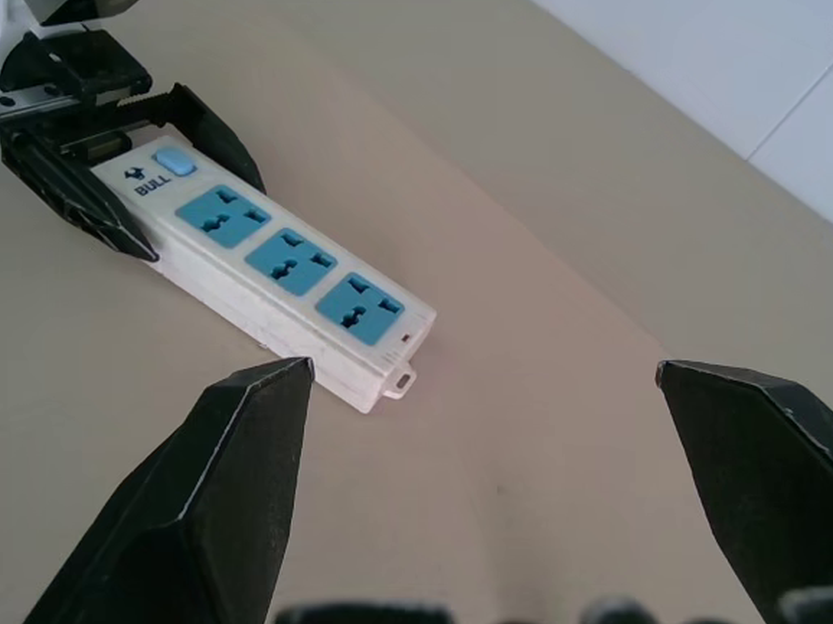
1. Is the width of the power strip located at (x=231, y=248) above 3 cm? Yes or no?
Yes
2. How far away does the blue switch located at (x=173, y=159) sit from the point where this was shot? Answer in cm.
28 cm
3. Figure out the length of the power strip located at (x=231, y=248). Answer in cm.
18 cm
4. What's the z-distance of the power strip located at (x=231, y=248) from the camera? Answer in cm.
27 cm
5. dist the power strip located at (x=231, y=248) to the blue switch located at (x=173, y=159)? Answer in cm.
6 cm
